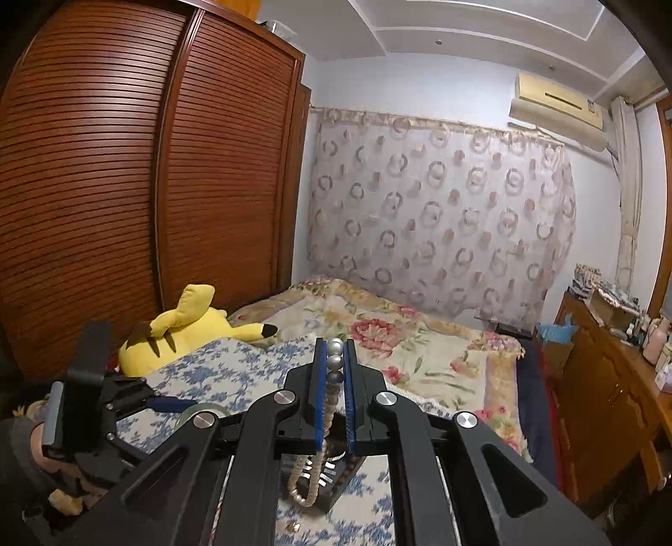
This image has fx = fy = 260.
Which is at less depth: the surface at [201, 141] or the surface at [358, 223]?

The surface at [201, 141].

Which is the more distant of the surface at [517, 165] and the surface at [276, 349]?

The surface at [517, 165].

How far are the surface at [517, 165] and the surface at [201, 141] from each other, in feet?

Approx. 6.7 ft.

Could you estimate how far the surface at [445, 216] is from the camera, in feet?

Approx. 6.1 ft.

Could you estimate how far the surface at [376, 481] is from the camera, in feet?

Approx. 0.9 ft.

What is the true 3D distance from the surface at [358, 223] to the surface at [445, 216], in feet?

Approx. 2.4 ft.

